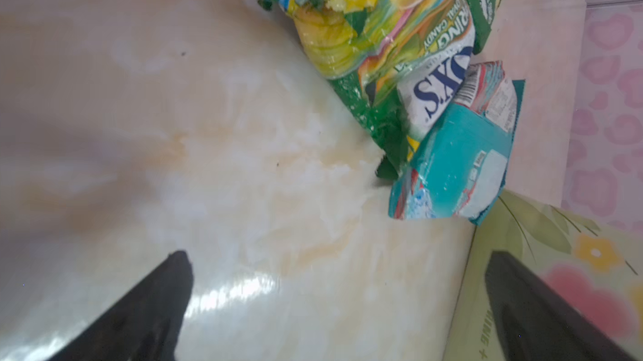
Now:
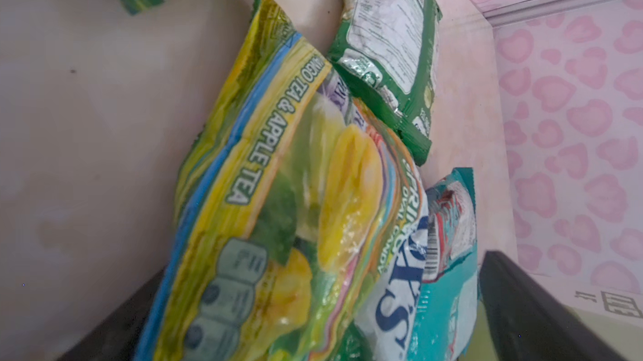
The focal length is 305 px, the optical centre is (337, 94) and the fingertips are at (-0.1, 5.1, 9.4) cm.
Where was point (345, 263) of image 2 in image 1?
[403, 7]
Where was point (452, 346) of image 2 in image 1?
[470, 193]
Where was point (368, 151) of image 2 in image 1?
out of view
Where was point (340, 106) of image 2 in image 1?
out of view
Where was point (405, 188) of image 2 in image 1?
[458, 1]
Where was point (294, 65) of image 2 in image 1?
out of view
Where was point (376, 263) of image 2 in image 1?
[423, 35]
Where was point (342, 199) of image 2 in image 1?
out of view
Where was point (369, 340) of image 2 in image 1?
[405, 102]
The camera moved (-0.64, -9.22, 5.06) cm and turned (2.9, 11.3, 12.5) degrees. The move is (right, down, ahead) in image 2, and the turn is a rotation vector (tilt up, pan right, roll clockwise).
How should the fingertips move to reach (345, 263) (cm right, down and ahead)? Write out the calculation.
In image 1: (403, 7)
Lens distortion: small
Without the rotation = (403, 7) rotated by (-2.9, -11.3, -12.5) degrees = (324, 19)
Parallax in y = 19 - 263 = -244 px
Pixels from centre = 19 - 94 = -75 px
Depth = (focal length * move down - pixels from centre * move ahead) / parallax = (305 * (-9.22) - (-75) * 5.06) / (-244) = (-2812.1 - (-379.5)) / (-244) = -2432.6 / (-244) = 10.0 cm
Right of the camera ≈ 0.3 cm
Down from the camera ≈ 5.2 cm
Offset = (right, down, depth) - fingertips = (0.3, 5.2, 10.0) - (-0.1, 5.1, 9.4) = (0.4, 0.1, 0.6) cm
Would the fingertips close on that exact spot? yes
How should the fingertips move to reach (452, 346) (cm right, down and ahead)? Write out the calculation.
In image 1: (470, 193)
Lens distortion: small
Without the rotation = (470, 193) rotated by (-2.9, -11.3, -12.5) degrees = (424, 179)
Parallax in y = 179 - 346 = -167 px
Pixels from centre = 179 - 94 = 85 px
Depth = (focal length * move down - pixels from centre * move ahead) / parallax = (305 * (-9.22) - 85 * 5.06) / (-167) = (-2812.1 - 430.1) / (-167) = -3242.2 / (-167) = 19.4 cm
Right of the camera ≈ 7.4 cm
Down from the camera ≈ 15.0 cm
Offset = (right, down, depth) - fingertips = (7.4, 15.0, 19.4) - (-0.1, 5.1, 9.4) = (7.5, 9.9, 10.0) cm
Would the fingertips close on that exact spot? no
